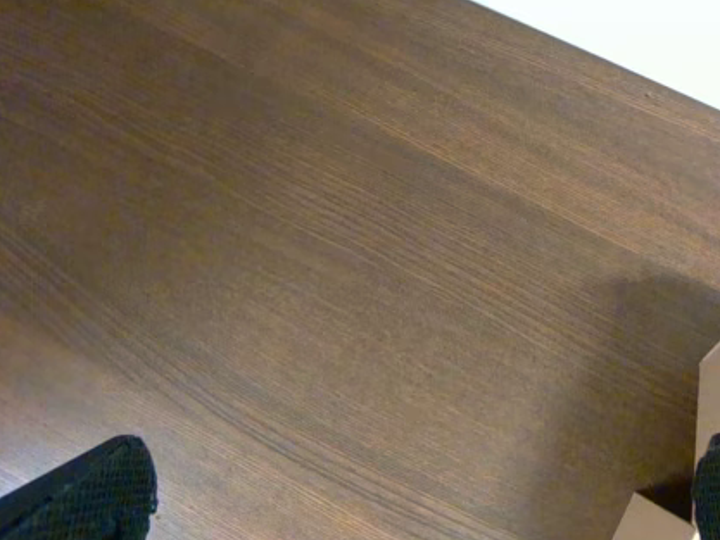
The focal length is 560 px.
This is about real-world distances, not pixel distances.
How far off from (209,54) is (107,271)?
209 millimetres

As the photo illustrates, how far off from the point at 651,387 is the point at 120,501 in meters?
0.420

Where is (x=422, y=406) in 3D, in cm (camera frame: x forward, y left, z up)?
(43.5, -4.9, -10.6)

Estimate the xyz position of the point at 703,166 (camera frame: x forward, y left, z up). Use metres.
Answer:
(0.437, -0.290, 0.088)

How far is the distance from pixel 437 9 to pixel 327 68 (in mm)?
113

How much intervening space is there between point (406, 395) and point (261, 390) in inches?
4.49

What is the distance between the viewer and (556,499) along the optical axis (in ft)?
1.338

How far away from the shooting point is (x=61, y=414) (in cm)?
47.4

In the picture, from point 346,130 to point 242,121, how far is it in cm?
9.1

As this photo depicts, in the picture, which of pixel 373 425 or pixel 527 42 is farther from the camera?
pixel 527 42

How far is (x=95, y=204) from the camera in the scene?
0.505 metres

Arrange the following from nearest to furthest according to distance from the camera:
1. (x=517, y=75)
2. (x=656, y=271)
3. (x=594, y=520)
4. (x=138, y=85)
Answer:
(x=594, y=520), (x=656, y=271), (x=517, y=75), (x=138, y=85)

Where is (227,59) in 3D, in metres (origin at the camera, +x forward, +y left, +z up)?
(0.515, 0.116, 0.188)

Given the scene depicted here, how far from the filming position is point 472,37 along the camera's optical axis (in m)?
0.488

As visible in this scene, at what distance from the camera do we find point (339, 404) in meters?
0.444

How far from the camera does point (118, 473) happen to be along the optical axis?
9.1 centimetres

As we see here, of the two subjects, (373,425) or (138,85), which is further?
(138,85)

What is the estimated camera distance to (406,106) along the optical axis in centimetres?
48.4

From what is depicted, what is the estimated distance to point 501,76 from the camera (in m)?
0.477

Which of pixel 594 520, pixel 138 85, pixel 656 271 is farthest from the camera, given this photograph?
pixel 138 85

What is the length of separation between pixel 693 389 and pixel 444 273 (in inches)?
8.49

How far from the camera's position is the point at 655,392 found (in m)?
0.411

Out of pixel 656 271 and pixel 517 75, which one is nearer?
pixel 656 271
